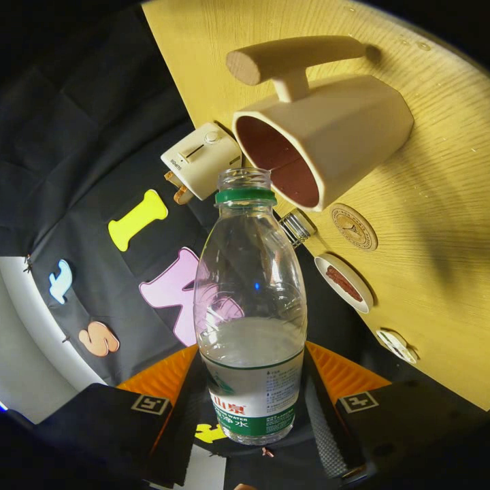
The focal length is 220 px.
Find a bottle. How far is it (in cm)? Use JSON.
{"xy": [248, 297], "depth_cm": 9.8}
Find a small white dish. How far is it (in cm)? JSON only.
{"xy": [324, 259], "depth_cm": 51.4}
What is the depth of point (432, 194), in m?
0.15
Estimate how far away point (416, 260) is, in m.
0.25
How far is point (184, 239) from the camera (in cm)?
78.5
